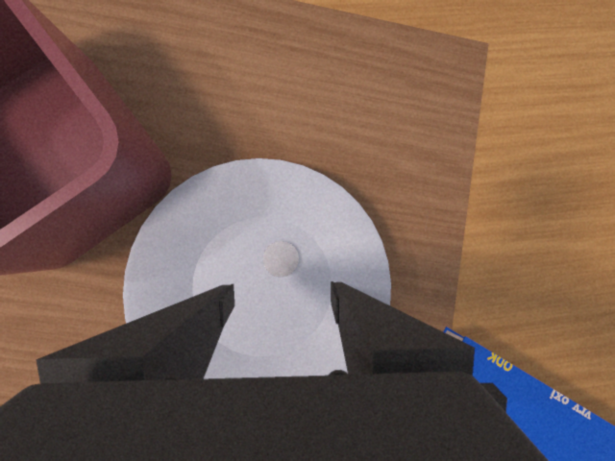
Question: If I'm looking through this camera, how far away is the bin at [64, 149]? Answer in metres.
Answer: 0.196

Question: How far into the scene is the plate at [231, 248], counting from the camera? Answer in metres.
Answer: 0.201

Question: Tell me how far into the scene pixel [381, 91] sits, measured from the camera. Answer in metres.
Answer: 0.219

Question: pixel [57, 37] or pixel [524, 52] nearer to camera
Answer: pixel [57, 37]

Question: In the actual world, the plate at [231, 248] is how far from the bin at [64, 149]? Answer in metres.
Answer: 0.125

